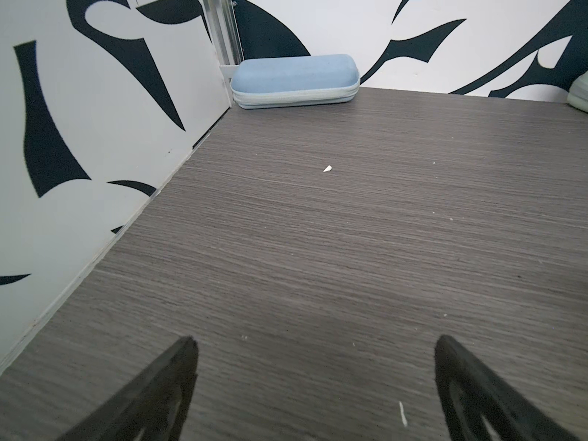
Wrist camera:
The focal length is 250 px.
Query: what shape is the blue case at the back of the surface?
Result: a long rounded rectangle
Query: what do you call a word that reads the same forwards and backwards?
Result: a palindrome
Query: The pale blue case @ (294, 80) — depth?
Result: 32.4 centimeters, roughly.
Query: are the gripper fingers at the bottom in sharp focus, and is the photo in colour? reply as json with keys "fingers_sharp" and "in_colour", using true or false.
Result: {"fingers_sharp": false, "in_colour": true}
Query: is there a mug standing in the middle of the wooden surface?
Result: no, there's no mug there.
